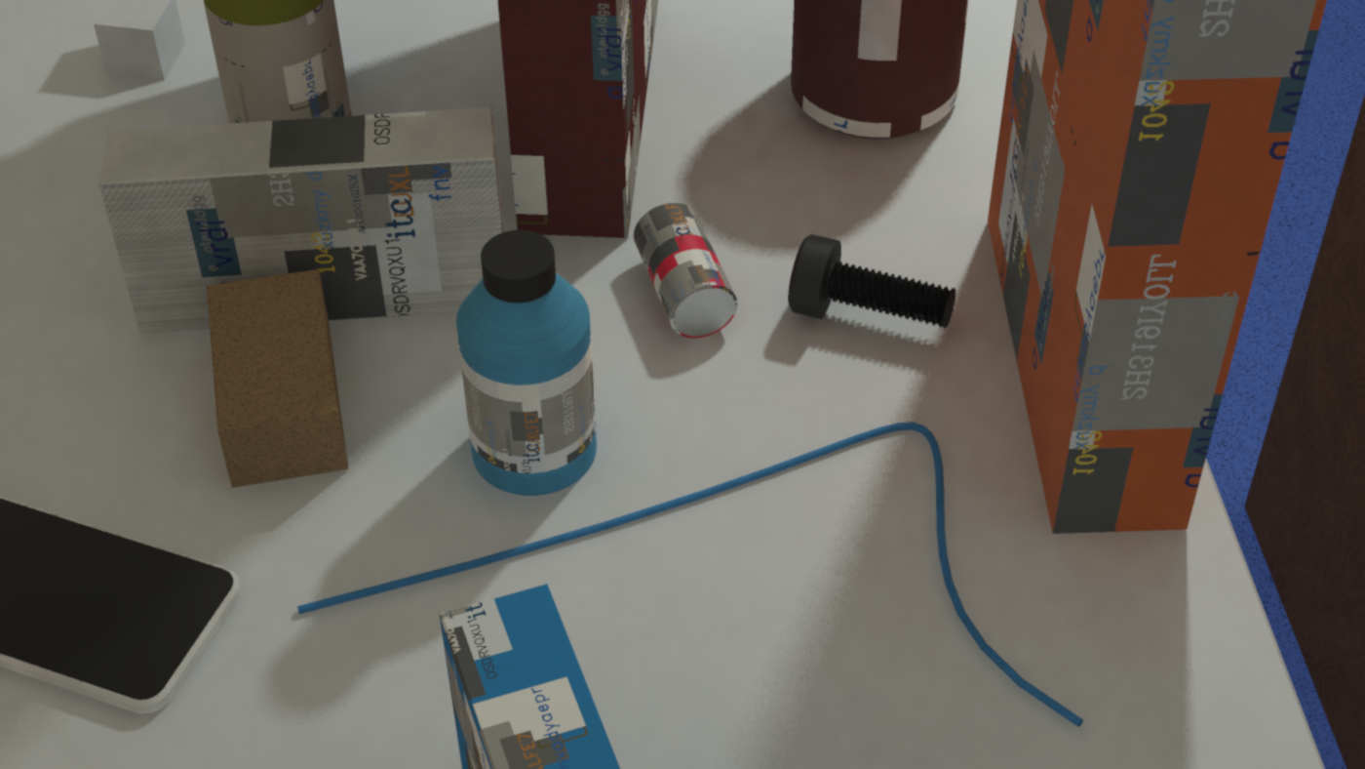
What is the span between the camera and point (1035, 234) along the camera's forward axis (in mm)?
899

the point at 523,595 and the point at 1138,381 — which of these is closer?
the point at 523,595

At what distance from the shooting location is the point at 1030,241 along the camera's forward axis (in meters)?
0.91

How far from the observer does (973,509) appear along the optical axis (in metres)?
0.89

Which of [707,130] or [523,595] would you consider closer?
[523,595]

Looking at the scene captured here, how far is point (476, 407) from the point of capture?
874 mm

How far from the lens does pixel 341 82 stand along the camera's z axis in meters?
1.00

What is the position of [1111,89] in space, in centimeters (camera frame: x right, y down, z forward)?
(15.6, -10.8, 75.0)

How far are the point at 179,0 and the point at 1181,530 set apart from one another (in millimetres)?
632

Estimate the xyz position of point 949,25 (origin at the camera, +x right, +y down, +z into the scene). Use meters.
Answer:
(0.133, -0.179, 1.026)

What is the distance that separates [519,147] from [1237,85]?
1.247 feet

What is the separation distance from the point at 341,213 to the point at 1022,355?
0.32 metres

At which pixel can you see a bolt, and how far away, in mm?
(860, 287), 956 mm

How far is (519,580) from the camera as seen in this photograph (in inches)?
34.17

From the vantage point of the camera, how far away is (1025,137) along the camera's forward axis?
917mm

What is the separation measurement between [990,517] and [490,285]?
0.784ft

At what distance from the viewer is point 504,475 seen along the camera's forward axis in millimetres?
894

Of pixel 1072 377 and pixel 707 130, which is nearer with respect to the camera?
pixel 1072 377
